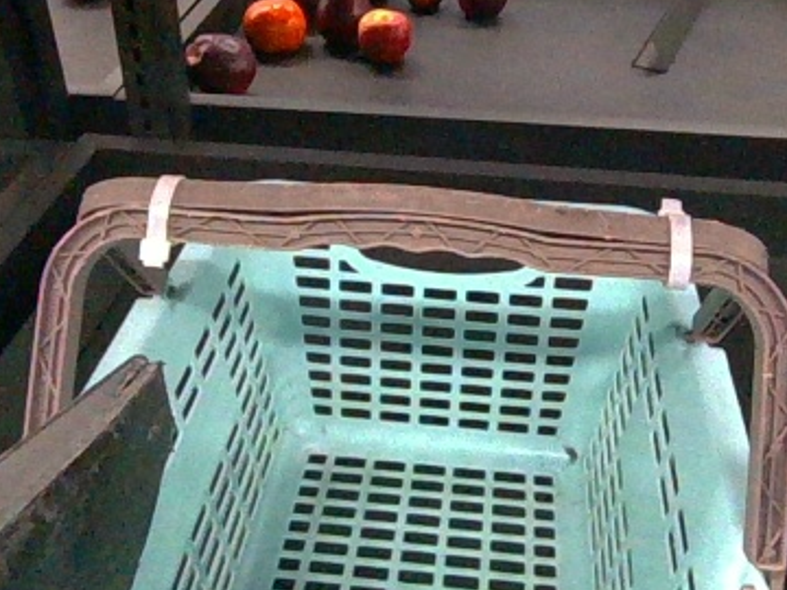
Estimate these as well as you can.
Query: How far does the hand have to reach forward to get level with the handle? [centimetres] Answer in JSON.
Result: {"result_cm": 19.7}
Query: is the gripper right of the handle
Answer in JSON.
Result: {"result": false}
